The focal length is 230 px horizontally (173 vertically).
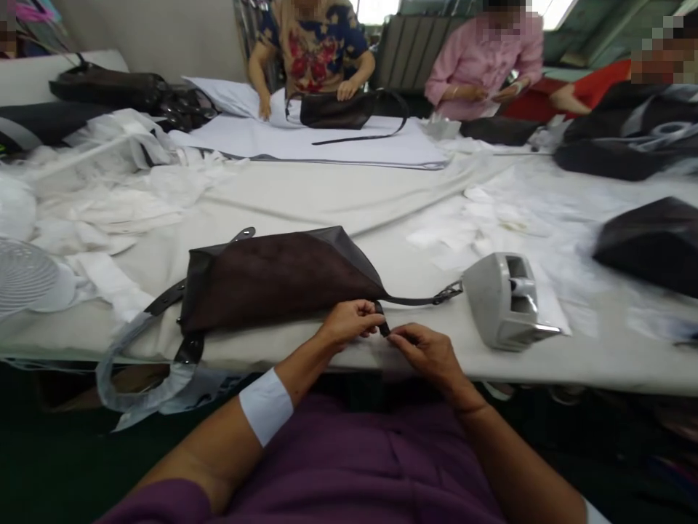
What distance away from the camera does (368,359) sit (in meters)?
0.382

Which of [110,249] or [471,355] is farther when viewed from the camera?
[110,249]

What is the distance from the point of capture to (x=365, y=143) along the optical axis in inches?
41.03

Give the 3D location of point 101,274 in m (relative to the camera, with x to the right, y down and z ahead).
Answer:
(-0.526, 0.035, 0.425)

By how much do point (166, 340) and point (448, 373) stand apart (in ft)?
1.441

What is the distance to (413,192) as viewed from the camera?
0.766 metres

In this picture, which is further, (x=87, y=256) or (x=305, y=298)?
(x=87, y=256)

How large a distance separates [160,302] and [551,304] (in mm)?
775

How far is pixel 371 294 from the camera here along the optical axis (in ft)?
1.314

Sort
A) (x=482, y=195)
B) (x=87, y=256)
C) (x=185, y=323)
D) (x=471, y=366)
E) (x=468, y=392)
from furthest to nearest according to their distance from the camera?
1. (x=482, y=195)
2. (x=87, y=256)
3. (x=471, y=366)
4. (x=185, y=323)
5. (x=468, y=392)

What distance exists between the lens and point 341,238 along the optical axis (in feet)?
1.376

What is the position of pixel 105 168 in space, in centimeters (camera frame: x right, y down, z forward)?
(-76.2, -38.6, 63.2)

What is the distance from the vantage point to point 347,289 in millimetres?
384

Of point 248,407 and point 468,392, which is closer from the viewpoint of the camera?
point 248,407

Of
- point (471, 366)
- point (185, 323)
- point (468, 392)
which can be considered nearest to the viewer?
point (468, 392)

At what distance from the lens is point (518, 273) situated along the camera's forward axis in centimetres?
46.4

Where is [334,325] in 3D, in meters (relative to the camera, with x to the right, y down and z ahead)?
(-0.022, 0.120, 0.321)

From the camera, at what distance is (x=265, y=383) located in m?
0.266

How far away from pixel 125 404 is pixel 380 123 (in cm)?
169.2

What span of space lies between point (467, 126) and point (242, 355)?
4.867ft

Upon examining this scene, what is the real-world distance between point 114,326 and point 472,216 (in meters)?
0.902

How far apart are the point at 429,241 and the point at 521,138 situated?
1.107m

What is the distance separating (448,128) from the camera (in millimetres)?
1141
